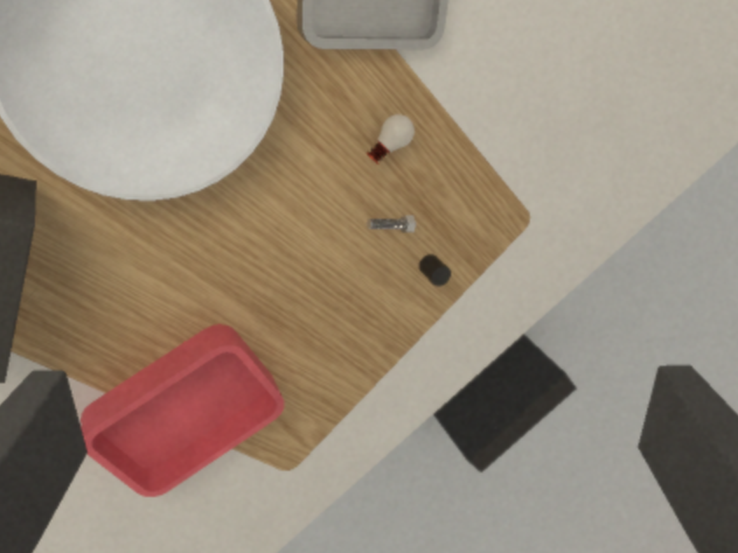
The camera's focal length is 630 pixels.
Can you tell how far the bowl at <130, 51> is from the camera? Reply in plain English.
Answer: 13.6 inches.
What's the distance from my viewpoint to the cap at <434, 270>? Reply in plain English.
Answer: It's 19.3 inches away.
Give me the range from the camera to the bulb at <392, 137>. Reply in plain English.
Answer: 16.6 inches or so.
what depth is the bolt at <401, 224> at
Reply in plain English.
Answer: Its depth is about 18.5 inches.
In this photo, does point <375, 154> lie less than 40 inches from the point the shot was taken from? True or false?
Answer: true
